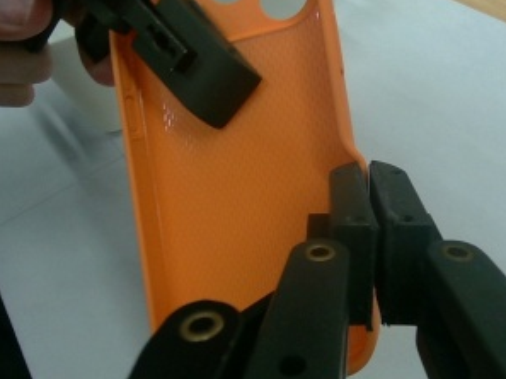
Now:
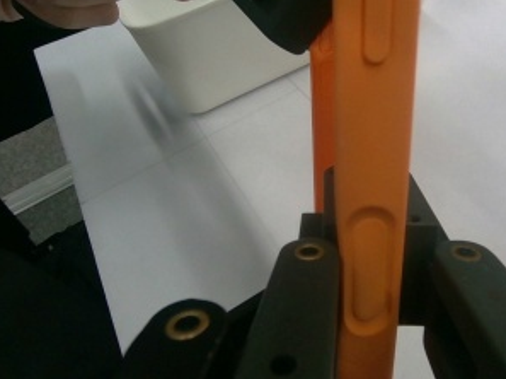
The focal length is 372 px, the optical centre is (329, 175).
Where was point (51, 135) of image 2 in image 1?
out of view
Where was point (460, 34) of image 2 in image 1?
[370, 45]
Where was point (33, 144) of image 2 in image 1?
out of view
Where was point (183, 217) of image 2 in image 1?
[103, 239]
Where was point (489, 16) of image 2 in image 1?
[395, 27]
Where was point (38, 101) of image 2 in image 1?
out of view
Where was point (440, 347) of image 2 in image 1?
on the gripper
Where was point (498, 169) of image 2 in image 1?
[409, 166]
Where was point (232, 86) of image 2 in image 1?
hidden
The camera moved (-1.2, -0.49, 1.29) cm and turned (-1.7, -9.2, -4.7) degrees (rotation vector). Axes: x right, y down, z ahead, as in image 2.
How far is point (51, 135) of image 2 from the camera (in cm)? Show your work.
In image 1: out of view, so can't triangulate
Estimated depth ≈ 132.4 cm
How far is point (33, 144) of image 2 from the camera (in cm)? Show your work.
In image 1: out of view, so can't triangulate
Estimated depth ≈ 131.1 cm
